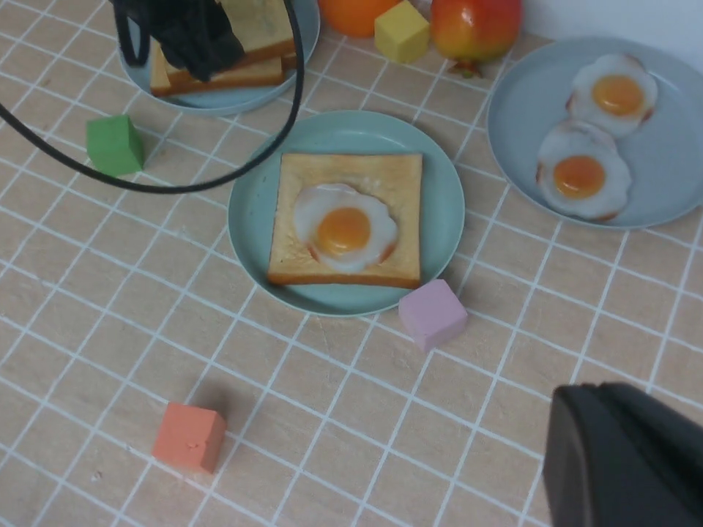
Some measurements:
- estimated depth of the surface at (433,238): 51.9 cm.
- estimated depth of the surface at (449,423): 46.2 cm.
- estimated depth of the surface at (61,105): 61.0 cm.
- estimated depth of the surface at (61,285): 52.6 cm.
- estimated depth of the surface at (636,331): 48.4 cm.
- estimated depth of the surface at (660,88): 57.1 cm.
